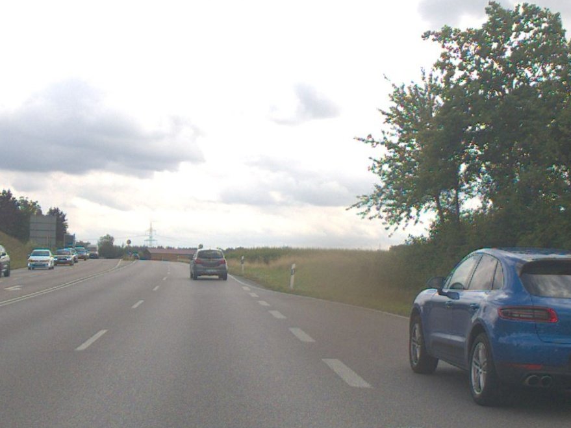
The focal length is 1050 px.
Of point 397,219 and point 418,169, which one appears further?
point 397,219

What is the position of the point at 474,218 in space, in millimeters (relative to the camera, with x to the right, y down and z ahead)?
(6751, 161, 37941)

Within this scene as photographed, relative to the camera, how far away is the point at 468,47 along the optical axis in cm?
3778

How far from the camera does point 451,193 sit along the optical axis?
39.6 meters

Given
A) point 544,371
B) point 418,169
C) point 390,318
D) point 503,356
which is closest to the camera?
point 544,371

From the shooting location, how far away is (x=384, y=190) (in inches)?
1655

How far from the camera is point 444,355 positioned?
12.9 meters

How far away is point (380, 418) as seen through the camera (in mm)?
9724

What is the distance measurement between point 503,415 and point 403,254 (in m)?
31.1

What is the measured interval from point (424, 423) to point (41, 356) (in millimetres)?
6925

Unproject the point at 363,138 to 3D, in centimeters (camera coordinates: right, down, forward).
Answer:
(318, -295, 4349)

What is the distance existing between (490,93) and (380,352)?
73.3 feet

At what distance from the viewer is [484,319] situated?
11.3 metres

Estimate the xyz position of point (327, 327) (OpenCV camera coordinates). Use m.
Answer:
(0.83, 2.18, 21.08)

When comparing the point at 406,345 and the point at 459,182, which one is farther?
the point at 459,182

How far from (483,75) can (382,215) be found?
8.92 metres

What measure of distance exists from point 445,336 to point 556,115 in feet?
76.3

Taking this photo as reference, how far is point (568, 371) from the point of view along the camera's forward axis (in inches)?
383

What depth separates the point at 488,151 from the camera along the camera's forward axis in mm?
38234

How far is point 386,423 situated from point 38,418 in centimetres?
314

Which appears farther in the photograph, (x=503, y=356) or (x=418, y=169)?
(x=418, y=169)

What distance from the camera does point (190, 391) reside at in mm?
11258

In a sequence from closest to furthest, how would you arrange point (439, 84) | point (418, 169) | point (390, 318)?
point (390, 318), point (418, 169), point (439, 84)
